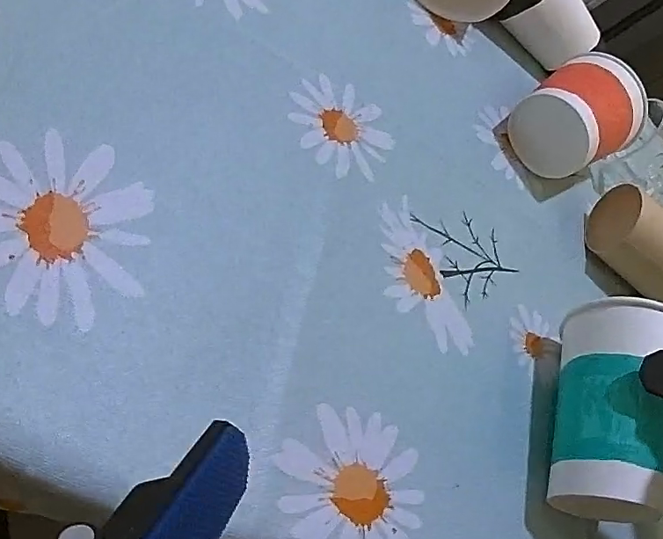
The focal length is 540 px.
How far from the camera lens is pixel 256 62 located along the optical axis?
8.97 inches

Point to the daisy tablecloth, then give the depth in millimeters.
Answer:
(113, 83), 186 millimeters

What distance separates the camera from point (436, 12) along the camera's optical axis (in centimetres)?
32.6

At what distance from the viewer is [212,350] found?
172 mm

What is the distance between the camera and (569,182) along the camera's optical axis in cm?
34.3

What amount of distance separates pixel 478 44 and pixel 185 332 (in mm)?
289

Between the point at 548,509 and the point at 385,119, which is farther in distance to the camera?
the point at 385,119

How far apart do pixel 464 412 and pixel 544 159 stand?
0.17m

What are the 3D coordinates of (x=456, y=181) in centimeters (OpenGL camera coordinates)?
(6.4, 4.5, -27.2)

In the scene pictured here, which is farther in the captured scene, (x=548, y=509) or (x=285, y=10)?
(x=285, y=10)

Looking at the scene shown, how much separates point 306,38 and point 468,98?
0.11 metres

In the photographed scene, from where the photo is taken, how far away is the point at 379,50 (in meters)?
0.28

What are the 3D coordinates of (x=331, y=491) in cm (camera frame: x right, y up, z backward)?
(-0.3, -7.4, -17.2)

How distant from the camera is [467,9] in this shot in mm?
317

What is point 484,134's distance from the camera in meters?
0.30

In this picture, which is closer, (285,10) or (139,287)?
(139,287)

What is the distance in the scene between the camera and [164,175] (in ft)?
0.61

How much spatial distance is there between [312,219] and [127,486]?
0.398ft
